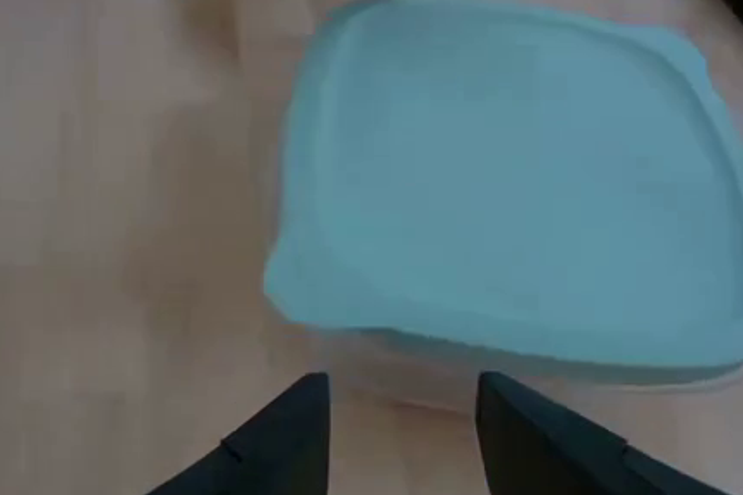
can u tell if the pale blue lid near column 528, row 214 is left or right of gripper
Right, that's it.
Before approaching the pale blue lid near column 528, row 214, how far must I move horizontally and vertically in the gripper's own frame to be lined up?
Go 43 mm to the right and 21 mm up.
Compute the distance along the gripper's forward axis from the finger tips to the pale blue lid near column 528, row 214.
About 70 mm, forward only.
